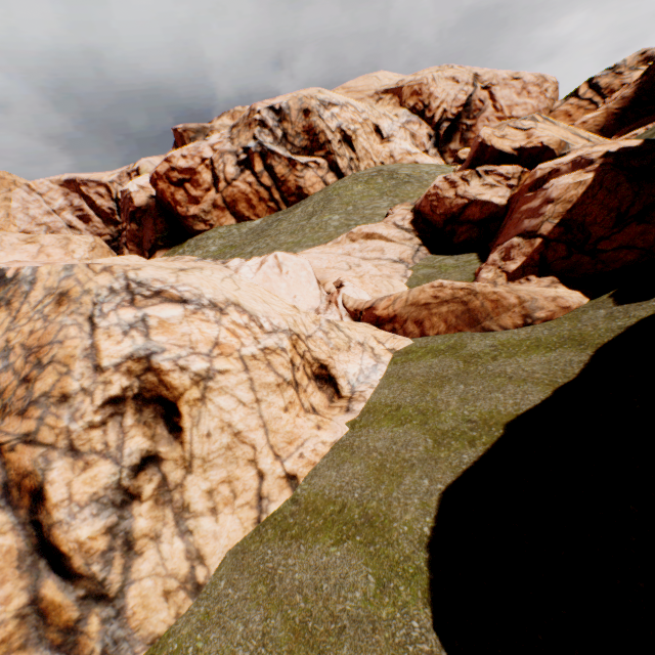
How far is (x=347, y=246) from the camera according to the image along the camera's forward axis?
856 inches

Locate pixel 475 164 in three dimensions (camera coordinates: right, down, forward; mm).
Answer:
(9497, -10483, 21031)

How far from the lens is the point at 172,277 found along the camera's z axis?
801cm

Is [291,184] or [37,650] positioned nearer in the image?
[37,650]

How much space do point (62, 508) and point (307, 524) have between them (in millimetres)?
4217

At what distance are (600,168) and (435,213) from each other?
889 cm

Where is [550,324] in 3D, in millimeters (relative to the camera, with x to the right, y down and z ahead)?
(6346, -73, 9336)

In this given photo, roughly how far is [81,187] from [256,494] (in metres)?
74.3

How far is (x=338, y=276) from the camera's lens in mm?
16953

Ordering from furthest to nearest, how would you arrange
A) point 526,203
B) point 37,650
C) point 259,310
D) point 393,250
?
point 393,250, point 526,203, point 259,310, point 37,650

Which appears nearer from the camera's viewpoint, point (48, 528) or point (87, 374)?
point (48, 528)

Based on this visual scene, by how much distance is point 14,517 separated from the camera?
5.29 m

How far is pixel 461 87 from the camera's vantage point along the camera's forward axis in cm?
5525

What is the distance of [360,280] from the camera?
17.4m

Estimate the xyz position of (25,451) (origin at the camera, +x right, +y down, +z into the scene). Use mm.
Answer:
(-5032, 2069, 5449)

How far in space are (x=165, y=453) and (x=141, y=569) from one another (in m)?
1.96

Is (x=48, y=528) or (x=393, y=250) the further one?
(x=393, y=250)

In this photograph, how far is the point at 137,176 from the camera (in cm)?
5800

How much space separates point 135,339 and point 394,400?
255 inches

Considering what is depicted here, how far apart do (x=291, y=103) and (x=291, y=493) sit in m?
49.9

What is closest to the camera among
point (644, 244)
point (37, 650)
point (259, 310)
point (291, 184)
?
point (37, 650)

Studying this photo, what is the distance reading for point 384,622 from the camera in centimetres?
459

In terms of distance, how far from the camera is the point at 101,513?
5.60 meters
